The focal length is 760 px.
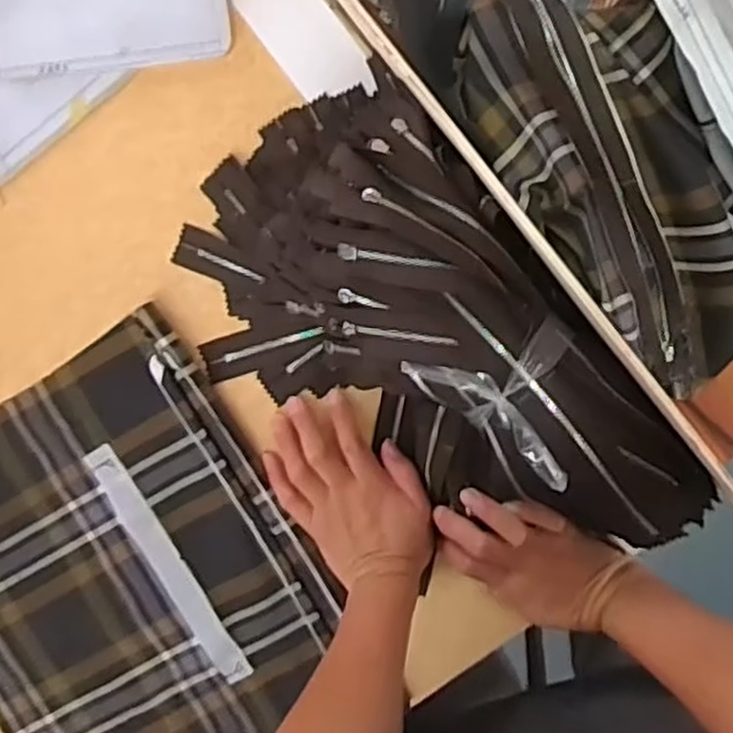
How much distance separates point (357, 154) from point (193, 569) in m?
0.36

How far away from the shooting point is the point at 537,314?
46.7 centimetres

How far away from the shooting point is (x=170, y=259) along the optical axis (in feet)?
1.90

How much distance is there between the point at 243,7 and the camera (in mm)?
528

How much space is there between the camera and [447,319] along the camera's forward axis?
0.47m

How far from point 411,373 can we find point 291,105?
220 mm

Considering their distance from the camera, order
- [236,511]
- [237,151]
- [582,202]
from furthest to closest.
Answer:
[236,511] → [237,151] → [582,202]

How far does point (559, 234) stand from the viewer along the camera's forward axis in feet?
1.57

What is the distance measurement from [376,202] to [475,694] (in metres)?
0.56

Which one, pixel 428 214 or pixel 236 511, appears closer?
pixel 428 214

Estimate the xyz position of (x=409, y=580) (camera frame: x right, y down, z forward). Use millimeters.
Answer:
(32, 150, 571)

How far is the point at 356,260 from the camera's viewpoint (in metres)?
0.47

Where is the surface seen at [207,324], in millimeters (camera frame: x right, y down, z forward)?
(-119, -34, 590)

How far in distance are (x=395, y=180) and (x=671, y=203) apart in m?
0.18

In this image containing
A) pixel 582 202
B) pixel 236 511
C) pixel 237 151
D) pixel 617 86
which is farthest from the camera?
pixel 236 511

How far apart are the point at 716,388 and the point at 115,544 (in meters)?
0.48

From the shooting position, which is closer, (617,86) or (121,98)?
(617,86)

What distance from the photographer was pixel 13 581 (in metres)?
0.65

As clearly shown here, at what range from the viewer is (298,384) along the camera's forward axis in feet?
1.94

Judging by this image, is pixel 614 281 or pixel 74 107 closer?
pixel 614 281

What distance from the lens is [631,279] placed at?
50.7cm

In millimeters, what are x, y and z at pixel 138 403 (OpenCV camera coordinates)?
(-173, 25, 607)

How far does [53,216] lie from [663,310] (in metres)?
0.46
